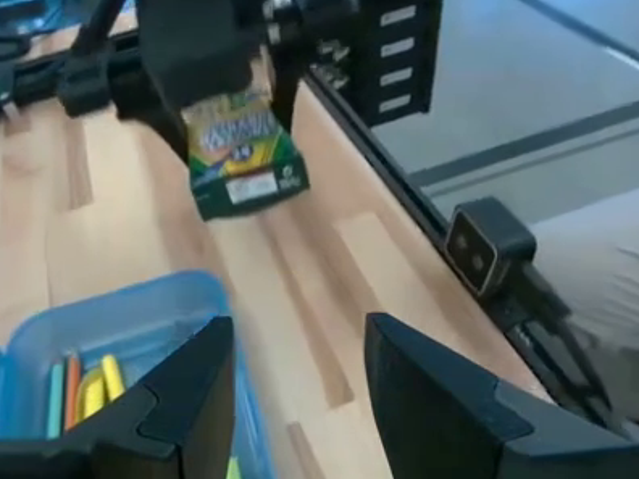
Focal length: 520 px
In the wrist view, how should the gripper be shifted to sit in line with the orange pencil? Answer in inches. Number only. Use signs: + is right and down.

(-5.0, 5.2)

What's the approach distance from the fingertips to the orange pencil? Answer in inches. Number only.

7.8

